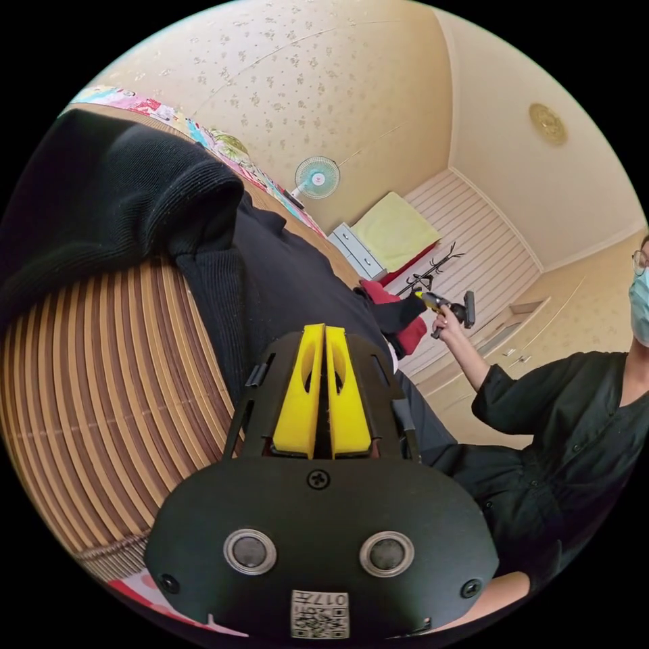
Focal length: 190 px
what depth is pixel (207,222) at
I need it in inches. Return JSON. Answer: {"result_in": 5.5}
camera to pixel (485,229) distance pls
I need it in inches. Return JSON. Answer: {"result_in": 102.4}
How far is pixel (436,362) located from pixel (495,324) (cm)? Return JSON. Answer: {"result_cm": 134.8}
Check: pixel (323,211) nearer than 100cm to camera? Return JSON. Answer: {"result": false}
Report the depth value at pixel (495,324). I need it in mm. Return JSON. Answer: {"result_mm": 2676}
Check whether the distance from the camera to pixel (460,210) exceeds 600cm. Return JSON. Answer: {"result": false}
